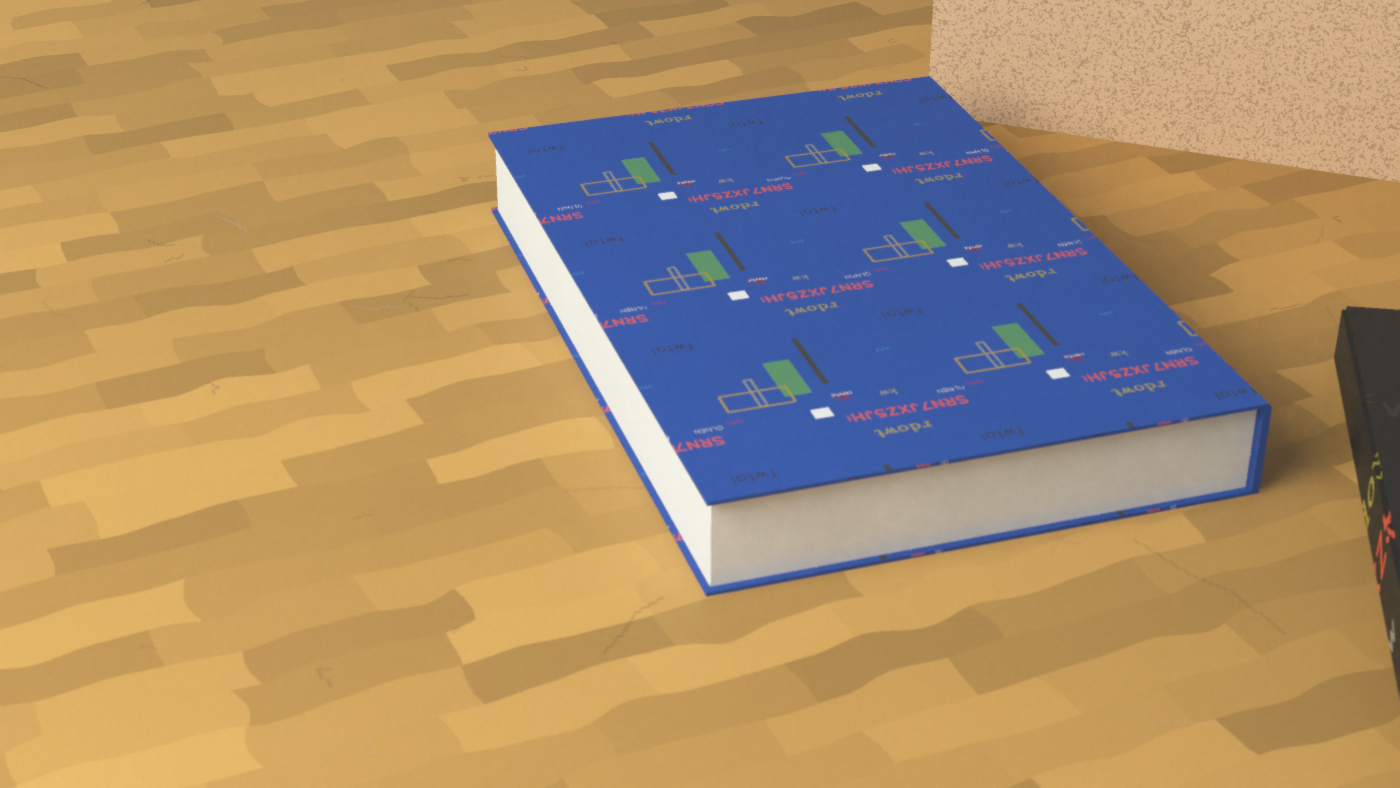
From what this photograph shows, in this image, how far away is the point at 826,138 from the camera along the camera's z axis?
63.3cm

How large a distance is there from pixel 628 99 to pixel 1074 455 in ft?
0.83

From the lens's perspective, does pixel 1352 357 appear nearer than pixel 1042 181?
Yes

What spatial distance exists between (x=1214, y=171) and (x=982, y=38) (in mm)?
79

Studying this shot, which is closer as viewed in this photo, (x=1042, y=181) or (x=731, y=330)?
(x=731, y=330)

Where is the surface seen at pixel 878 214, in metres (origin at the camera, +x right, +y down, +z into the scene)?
(0.046, -0.046, 0.594)

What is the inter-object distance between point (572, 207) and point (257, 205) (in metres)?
0.11

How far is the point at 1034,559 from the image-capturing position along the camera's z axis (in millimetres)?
504

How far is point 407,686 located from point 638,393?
0.314 ft

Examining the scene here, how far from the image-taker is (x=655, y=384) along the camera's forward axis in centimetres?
52.0

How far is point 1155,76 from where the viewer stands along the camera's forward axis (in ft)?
2.22

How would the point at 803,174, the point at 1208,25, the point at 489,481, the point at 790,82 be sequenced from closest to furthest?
the point at 489,481
the point at 803,174
the point at 1208,25
the point at 790,82

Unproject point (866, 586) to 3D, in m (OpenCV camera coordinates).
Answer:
(0.035, 0.041, 0.495)

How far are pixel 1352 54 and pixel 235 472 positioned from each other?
33.3 centimetres

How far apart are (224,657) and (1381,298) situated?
1.033 feet

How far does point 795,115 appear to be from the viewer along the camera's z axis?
0.65 m

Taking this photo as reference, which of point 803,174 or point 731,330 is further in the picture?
point 803,174

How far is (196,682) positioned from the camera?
1.527ft

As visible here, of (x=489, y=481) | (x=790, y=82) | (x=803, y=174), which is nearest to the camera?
(x=489, y=481)

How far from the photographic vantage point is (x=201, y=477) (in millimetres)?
530

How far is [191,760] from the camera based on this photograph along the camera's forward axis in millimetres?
445

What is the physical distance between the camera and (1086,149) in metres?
0.69

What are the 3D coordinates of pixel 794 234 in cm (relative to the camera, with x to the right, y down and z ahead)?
(2.4, -4.0, 58.4)
